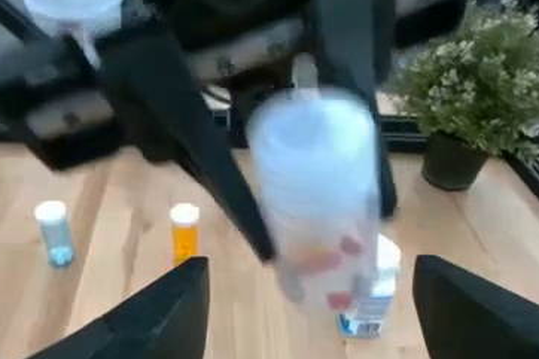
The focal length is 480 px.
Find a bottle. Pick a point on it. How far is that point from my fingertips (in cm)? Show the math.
Where the fingertips would meet: at (311, 273), depth ~ 10.9 cm
Bottle: at (314, 197), depth ~ 11.4 cm
Forward = object depth - fingertip depth = 11.4 - 10.9 = 0.5 cm
Right of the fingertips ~ 0.1 cm
Down from the fingertips ~ -1.7 cm
Total distance = sqrt(forward**2 + right**2 + down**2) = sqrt(0.5**2 + 0.1**2 + (-1.7)**2) = 1.8 cm
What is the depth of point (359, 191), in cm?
11.7
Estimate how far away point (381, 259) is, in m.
0.381
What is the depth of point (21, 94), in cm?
16.1
